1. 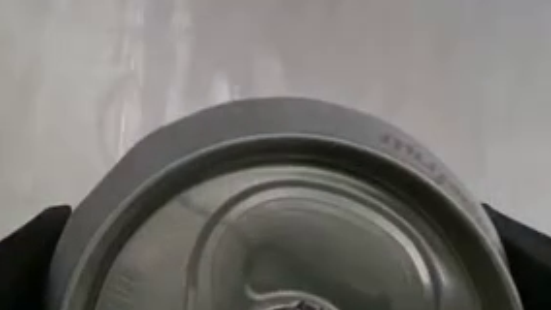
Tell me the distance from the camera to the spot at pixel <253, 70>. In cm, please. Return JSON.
{"answer_cm": 26}

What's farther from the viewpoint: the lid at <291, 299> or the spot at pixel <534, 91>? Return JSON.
{"answer": "spot at pixel <534, 91>"}

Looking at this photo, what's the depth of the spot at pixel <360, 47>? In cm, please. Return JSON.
{"answer_cm": 27}

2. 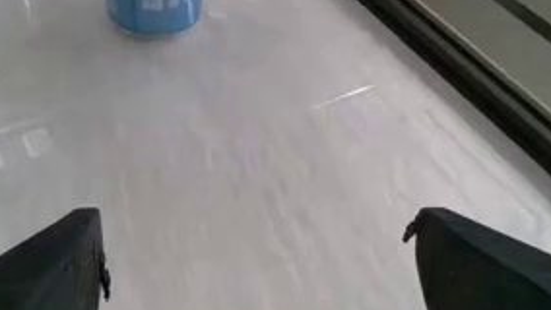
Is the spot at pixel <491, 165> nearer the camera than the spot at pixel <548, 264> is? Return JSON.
{"answer": false}

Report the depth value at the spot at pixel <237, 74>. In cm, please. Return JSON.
{"answer_cm": 40}

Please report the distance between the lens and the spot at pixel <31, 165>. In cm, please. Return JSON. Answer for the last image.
{"answer_cm": 34}

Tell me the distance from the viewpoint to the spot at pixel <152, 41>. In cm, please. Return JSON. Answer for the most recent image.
{"answer_cm": 42}

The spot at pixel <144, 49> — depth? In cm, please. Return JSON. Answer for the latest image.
{"answer_cm": 41}

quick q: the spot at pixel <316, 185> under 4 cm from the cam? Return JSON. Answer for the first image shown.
{"answer": false}

